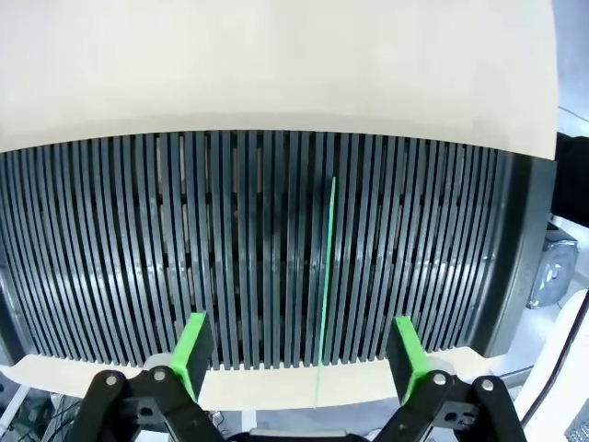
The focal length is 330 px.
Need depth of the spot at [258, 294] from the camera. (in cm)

22.9 cm

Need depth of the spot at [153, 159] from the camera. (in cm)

18.9 cm

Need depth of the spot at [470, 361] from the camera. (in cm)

30.8 cm

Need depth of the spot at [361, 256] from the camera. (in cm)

22.4 cm

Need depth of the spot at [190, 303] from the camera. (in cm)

22.1 cm

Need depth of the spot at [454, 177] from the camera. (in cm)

21.8 cm

